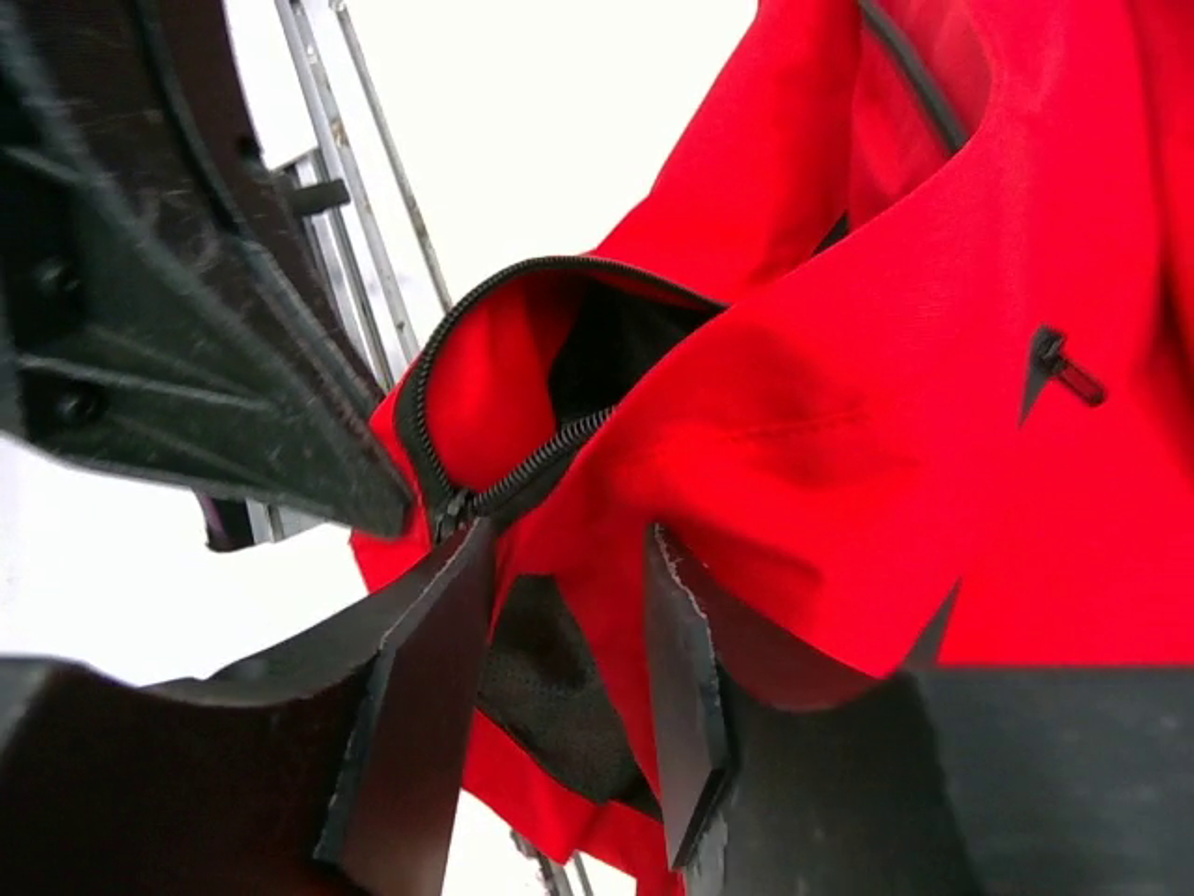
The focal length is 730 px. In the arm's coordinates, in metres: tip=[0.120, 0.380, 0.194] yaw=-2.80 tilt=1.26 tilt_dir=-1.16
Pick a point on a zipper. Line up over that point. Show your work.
Zipper: pixel (454, 504)
Spot straight below the gripper: (566, 540)
Error right in the image ≈ -0.024 m
Error up in the image ≈ 0.007 m
Image right, in the arm's axes = (cos(yaw), sin(yaw)) = (cos(-2.80), sin(-2.80)) = (-0.942, -0.335)
Image up, in the arm's axes = (-sin(yaw), cos(yaw)) = (0.335, -0.942)
Move = error right × image right + error up × image up = -0.024 × (-0.942, -0.335) + 0.007 × (0.335, -0.942) = (0.025, 0.001) m
New position = tip + move = (0.120, 0.380) + (0.025, 0.001) = (0.145, 0.381) m
Length of the move = √(0.025² + 0.001²) = 0.025 m
Already lined up (within 0.02 m)? 0.025 ≥ 0.02, so no
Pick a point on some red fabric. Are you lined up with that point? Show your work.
Red fabric: pixel (831, 443)
Spot straight below the gripper: (566, 540)
Error right in the image ≈ 0.054 m
Error up in the image ≈ 0.018 m
Image right, in the arm's axes = (cos(yaw), sin(yaw)) = (cos(-2.80), sin(-2.80)) = (-0.942, -0.335)
Image up, in the arm's axes = (-sin(yaw), cos(yaw)) = (0.335, -0.942)
Move = error right × image right + error up × image up = 0.054 × (-0.942, -0.335) + 0.018 × (0.335, -0.942) = (-0.045, -0.035) m
New position = tip + move = (0.120, 0.380) + (-0.045, -0.035) = (0.075, 0.345) m
Length of the move = √((-0.045)² + (-0.035)²) = 0.057 m
Lined up (within 0.02 m)? 0.057 ≥ 0.02, so no
